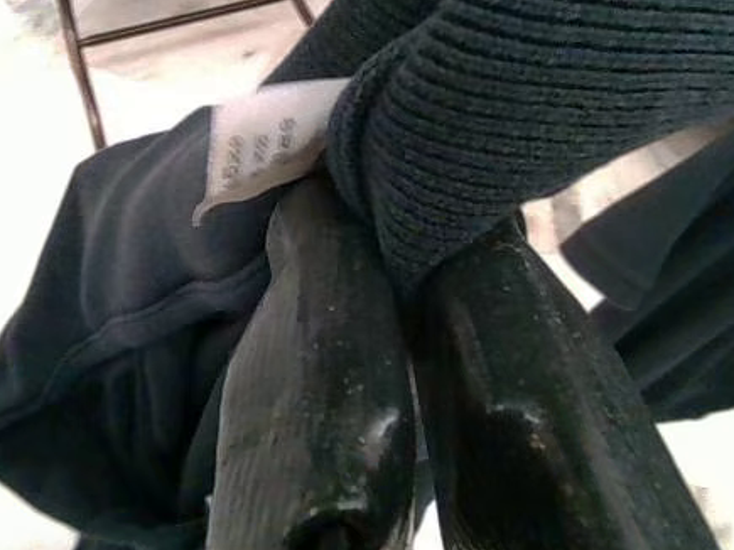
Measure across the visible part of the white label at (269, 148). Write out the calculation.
Actual span ≈ 1.2 cm
Endpoints: (245, 95), (285, 183)
Span in pixels = sqrt((285 - 245)^2 + (183 - 95)^2) = 97 px
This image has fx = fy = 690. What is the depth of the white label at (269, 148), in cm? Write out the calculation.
Distance = focal length * actual span / span in pixels = 690 * 1.2 / 97 = 8.5 cm
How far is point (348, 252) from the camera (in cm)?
6.6
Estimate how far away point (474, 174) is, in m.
0.062
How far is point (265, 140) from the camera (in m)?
0.082
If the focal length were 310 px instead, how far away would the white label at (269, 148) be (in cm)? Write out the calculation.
Distance = focal length * actual span / span in pixels = 310 * 1.2 / 97 = 3.8 cm
